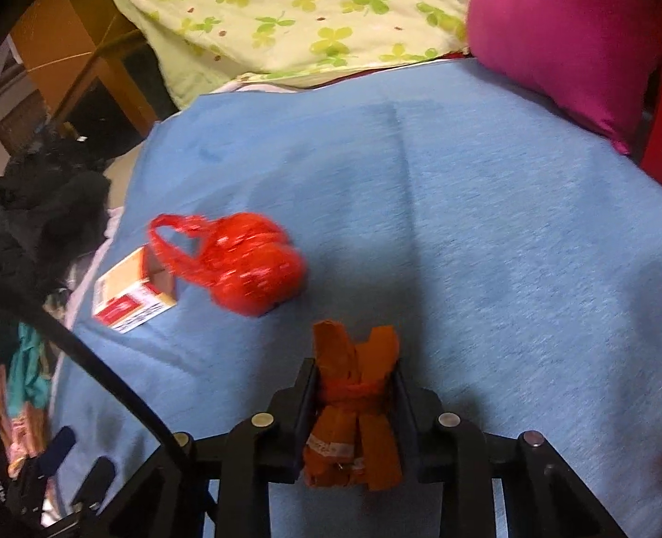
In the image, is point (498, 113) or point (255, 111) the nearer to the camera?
point (498, 113)

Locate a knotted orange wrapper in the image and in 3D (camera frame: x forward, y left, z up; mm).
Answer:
[354,409], at (94, -8, -50)

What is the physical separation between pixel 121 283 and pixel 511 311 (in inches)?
11.39

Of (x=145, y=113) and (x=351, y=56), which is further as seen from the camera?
(x=145, y=113)

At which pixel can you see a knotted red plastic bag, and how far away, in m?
[244,264], 0.150 m

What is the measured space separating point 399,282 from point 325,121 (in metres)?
0.256

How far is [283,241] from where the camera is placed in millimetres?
170

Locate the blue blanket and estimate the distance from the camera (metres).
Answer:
(487, 222), 0.149 metres

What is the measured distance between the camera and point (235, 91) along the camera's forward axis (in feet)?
1.462

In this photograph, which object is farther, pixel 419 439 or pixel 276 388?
pixel 276 388

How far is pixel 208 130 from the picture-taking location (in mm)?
424

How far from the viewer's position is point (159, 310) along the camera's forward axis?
0.758ft

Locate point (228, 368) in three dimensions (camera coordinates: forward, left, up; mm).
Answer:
(163, 65, -61)

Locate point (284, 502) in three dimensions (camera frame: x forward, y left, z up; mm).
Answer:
(103, 25, -111)

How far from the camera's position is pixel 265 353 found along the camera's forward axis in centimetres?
15.7

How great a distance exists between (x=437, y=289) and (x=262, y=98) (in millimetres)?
479

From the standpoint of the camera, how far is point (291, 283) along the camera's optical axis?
15.1 cm

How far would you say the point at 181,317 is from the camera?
21.7cm

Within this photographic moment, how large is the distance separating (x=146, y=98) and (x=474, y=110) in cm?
90.9

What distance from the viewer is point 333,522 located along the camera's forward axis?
9.0cm
